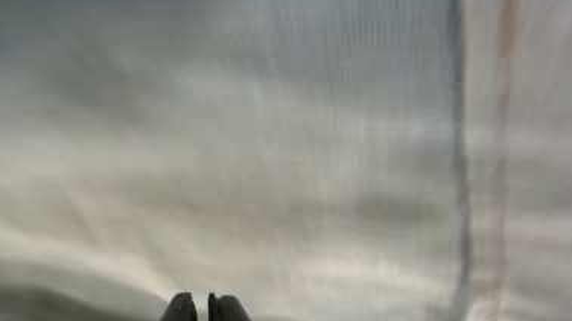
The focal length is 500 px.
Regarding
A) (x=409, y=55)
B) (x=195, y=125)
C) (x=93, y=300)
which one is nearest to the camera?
(x=409, y=55)

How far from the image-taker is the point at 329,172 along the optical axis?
12.5 centimetres

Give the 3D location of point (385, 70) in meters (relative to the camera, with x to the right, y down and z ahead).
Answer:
(0.020, -0.019, 0.106)

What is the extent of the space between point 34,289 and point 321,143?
0.15 metres

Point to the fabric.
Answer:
(233, 92)

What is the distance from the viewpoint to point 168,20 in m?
0.11

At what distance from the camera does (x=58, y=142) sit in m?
0.14

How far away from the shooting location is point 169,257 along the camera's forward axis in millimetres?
162

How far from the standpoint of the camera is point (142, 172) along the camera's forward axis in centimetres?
14.2

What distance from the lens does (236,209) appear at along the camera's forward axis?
140 millimetres

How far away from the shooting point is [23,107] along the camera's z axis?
0.459 feet

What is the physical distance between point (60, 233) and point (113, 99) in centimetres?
7.0

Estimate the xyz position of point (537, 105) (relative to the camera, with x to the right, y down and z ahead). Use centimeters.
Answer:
(4.8, -1.1, 10.3)

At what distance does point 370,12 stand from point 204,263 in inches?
3.76

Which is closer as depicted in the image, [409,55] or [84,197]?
[409,55]

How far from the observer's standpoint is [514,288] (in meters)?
0.13

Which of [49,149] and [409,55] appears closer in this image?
[409,55]

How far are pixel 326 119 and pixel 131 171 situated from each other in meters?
0.06
